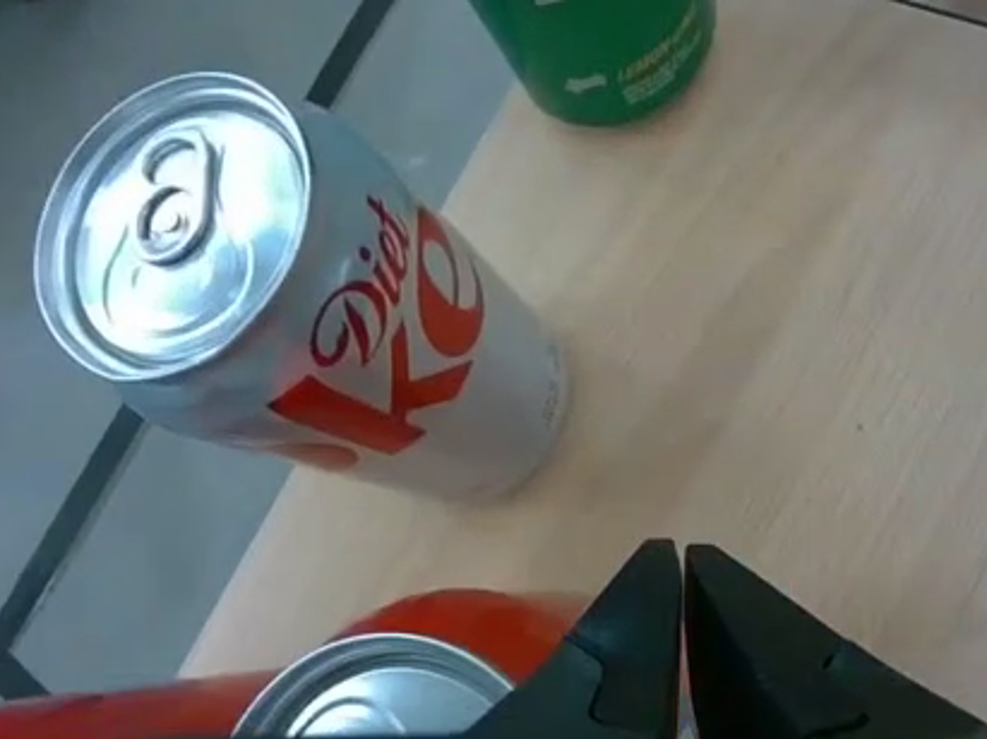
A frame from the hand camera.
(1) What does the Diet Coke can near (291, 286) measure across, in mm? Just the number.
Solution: 56
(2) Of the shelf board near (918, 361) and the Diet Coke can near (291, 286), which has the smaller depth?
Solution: Diet Coke can
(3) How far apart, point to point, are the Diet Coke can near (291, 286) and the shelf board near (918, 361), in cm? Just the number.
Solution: 16.0
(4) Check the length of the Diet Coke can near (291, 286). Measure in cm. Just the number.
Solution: 12.3
